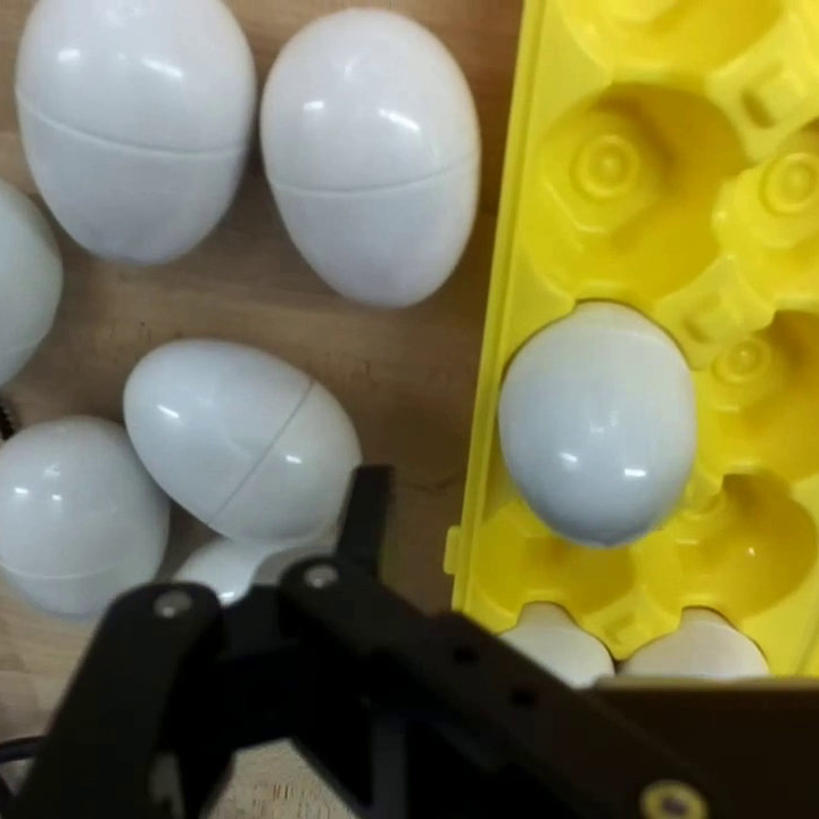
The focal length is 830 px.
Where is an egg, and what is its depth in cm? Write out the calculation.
Position in the image: (367, 109)
Edges: (264, 158), (479, 158)
Span in pixels = 479 - 264 = 215 px
Actual span ≈ 4.3 cm
Depth = focal length * actual span / span in pixels = 830 * 4.3 / 215 = 16.6 cm
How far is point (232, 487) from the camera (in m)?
0.193
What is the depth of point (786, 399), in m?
0.223
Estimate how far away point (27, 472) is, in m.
0.204
